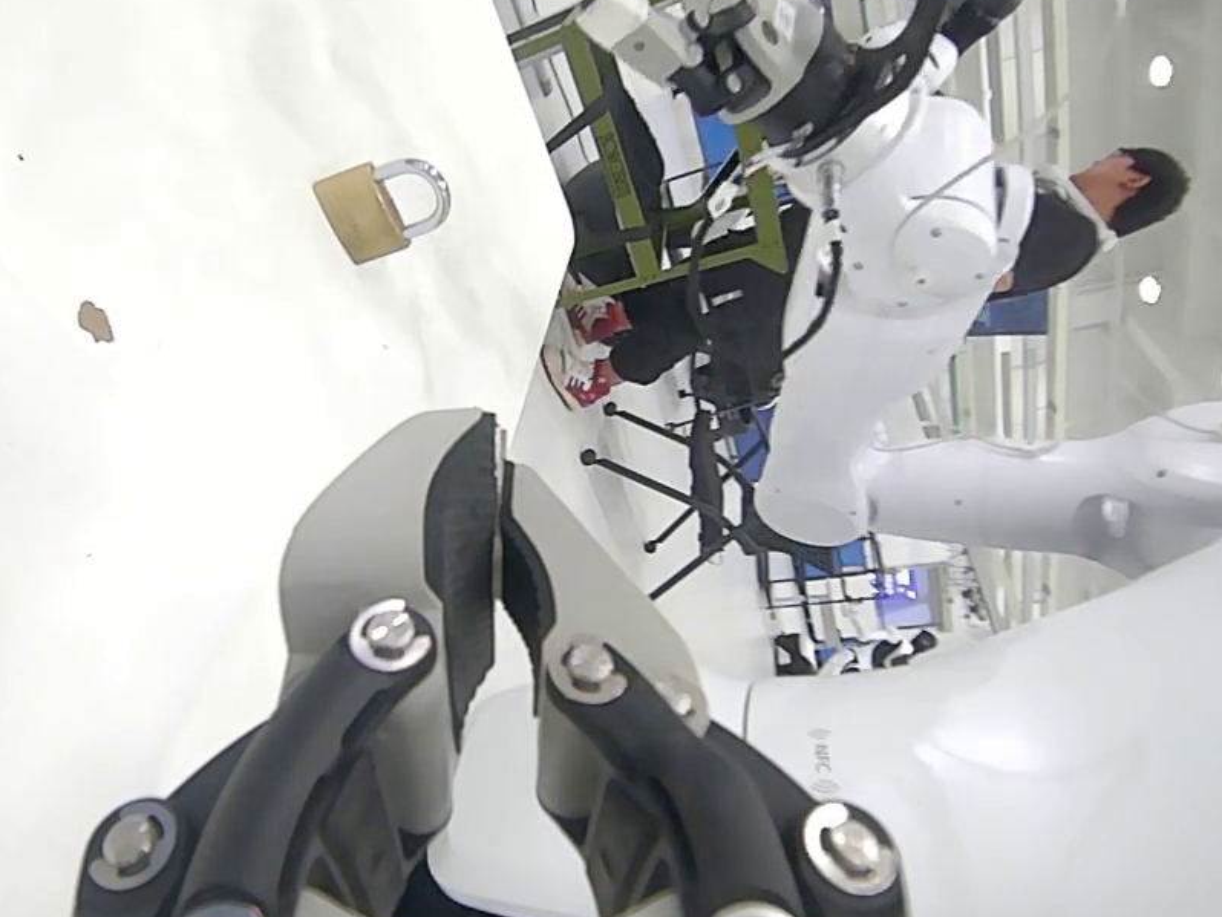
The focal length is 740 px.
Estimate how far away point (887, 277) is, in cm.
41.6
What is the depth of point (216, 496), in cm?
27.1
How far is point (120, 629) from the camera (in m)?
0.225
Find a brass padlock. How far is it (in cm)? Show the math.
Location: (354, 199)
Edges: (372, 166), (403, 248)
Size in pixels = sqrt((403 - 372)^2 + (248 - 166)^2) = 88 px
Actual size: about 4.1 cm
Distance from the camera = focal length * actual size / size in pixels = 740 * 4.1 / 88 = 34.5 cm
